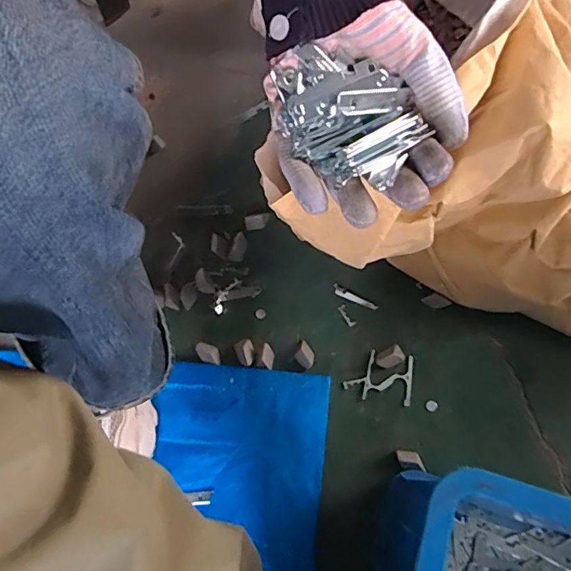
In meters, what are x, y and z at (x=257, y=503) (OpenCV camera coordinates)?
(-0.027, 0.210, 0.496)

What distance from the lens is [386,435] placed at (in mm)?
525

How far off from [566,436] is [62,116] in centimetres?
55.0

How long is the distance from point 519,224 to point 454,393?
0.183 meters

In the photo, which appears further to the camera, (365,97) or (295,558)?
(295,558)

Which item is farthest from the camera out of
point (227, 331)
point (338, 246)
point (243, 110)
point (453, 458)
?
point (243, 110)

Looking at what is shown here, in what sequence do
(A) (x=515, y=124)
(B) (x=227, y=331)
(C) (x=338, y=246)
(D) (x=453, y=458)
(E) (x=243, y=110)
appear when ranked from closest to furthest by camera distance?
1. (A) (x=515, y=124)
2. (C) (x=338, y=246)
3. (D) (x=453, y=458)
4. (B) (x=227, y=331)
5. (E) (x=243, y=110)

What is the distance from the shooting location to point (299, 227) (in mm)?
437

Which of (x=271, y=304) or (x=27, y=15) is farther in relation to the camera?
(x=271, y=304)

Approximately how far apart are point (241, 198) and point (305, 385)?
0.787 feet

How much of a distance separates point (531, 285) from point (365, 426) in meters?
0.217

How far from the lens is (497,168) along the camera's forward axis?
0.406 meters

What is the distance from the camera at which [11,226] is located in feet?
0.509

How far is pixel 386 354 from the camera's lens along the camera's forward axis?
1.785 feet

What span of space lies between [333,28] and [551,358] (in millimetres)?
440

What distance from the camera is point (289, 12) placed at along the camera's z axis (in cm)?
25.2

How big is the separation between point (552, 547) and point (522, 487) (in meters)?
0.189

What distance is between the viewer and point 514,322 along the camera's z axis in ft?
1.817

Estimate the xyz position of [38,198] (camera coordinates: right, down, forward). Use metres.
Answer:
(-0.074, -0.026, 0.155)

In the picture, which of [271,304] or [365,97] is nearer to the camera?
[365,97]

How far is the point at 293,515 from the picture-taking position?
48.9 centimetres

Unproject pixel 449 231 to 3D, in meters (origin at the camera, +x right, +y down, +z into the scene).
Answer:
(0.169, -0.055, 0.530)

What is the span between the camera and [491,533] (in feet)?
1.494
